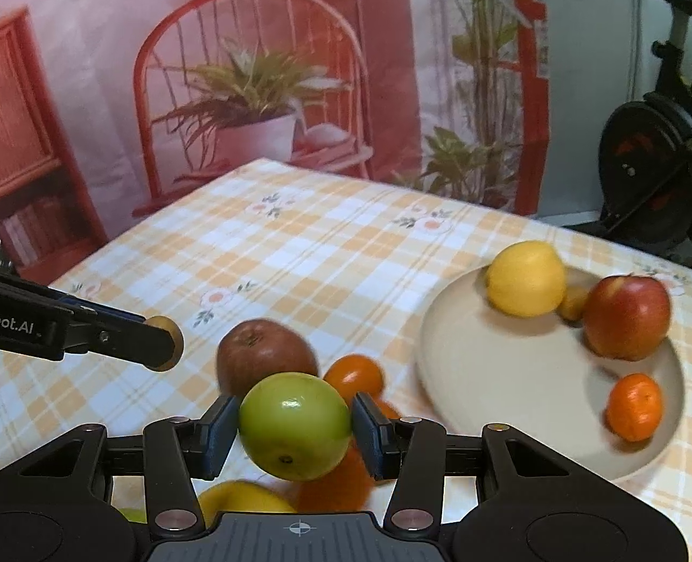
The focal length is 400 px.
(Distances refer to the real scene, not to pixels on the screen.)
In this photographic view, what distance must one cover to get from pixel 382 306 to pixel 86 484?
0.903ft

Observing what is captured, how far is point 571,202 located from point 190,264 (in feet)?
4.809

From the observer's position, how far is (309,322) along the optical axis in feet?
1.020

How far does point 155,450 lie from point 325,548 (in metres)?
0.045

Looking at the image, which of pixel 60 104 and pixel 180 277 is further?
pixel 60 104

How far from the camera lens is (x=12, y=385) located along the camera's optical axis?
26.7cm

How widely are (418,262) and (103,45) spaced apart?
22.85 inches

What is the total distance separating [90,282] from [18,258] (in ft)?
1.211

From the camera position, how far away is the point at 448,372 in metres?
0.249

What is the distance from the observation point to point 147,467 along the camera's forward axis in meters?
0.067

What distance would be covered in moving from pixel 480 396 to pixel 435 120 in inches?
27.03

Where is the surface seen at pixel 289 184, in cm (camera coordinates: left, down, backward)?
(7.6, -13.5, -54.7)

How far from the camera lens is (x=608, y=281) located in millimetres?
231

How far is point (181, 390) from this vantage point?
10.29 inches

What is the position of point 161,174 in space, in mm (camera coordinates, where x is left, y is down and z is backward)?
(319, -194, -638)

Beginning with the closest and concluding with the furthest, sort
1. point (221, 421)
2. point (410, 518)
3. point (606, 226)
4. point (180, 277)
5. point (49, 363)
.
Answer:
point (410, 518) → point (221, 421) → point (49, 363) → point (180, 277) → point (606, 226)

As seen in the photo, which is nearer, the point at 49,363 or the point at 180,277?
the point at 49,363

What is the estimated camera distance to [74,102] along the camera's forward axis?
49.8 cm

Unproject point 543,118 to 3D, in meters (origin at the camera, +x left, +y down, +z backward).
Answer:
(-0.498, -0.403, -0.853)

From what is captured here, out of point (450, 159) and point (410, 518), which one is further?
point (450, 159)

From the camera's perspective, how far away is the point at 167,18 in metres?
0.494

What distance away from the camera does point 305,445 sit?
0.124 metres

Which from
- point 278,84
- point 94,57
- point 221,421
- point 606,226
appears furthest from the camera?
point 606,226
